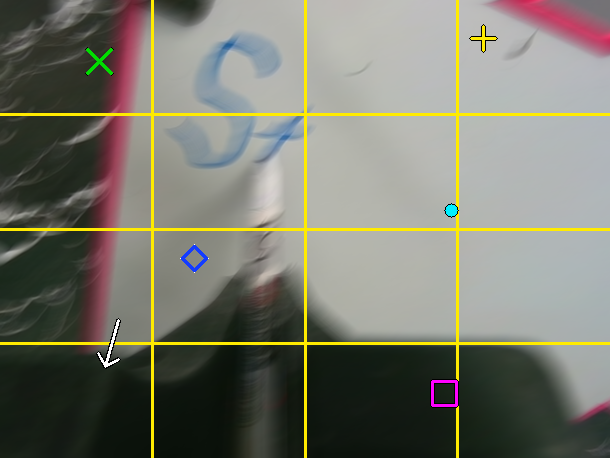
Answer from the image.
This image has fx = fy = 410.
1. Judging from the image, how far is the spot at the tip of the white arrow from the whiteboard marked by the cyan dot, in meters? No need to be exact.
It's about 0.21 meters.
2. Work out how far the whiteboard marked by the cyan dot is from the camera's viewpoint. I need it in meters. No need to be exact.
Its depth is about 0.22 meters.
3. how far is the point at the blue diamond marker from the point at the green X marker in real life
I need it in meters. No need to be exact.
Around 0.24 meters, point to point.
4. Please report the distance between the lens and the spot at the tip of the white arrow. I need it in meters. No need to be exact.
Somewhere near 0.03 meters.
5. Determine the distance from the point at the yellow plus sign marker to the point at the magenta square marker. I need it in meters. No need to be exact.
Estimated: 0.17 meters.
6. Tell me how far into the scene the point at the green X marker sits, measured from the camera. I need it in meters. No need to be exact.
Somewhere near 0.35 meters.
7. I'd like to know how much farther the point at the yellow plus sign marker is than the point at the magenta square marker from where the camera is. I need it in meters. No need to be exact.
The point at the yellow plus sign marker sits 0.13 meters further back.
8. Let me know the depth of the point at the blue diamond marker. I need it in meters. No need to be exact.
About 0.22 meters.
